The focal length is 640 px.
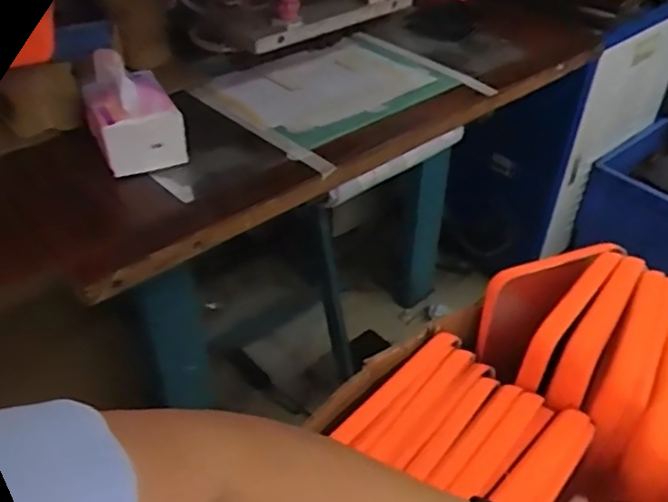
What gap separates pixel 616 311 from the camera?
592 millimetres

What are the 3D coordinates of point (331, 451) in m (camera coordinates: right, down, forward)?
(-0.001, 0.121, 0.387)

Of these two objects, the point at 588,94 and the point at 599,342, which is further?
the point at 588,94

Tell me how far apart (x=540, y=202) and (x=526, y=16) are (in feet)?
1.612

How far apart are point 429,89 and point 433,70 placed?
0.175 ft

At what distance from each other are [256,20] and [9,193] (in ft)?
1.300

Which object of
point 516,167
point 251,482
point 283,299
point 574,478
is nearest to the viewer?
point 251,482

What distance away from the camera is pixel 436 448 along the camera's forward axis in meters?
0.537

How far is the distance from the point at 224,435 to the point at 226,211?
39.2 cm

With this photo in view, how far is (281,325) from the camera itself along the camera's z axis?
1.511m

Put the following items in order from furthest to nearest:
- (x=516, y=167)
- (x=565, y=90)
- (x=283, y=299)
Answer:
(x=283, y=299)
(x=516, y=167)
(x=565, y=90)

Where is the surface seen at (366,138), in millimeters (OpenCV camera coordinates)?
(43, -152, 861)

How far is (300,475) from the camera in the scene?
0.375 meters

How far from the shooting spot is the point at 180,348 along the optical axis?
1.388 m

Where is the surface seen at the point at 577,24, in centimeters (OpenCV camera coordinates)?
(41.4, -38.4, 108.9)

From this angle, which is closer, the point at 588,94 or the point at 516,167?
the point at 588,94

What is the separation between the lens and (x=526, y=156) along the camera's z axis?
1.393m

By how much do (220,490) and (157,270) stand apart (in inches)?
13.86

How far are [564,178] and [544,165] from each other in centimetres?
6.0

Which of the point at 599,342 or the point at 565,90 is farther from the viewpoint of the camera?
the point at 565,90

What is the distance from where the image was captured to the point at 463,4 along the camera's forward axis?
46.04 inches

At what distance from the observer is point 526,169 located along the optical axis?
4.655ft

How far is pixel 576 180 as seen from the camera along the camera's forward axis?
1451 millimetres
